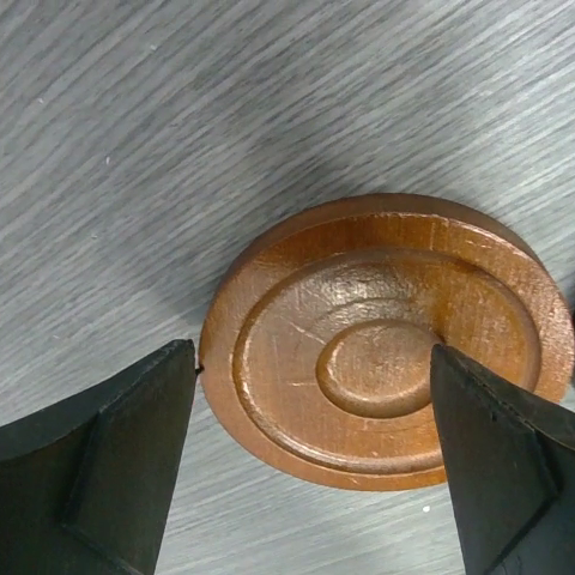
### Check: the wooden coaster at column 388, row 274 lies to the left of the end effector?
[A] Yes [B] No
B

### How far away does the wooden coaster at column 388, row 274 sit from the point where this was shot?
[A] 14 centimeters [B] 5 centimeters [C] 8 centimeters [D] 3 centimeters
A

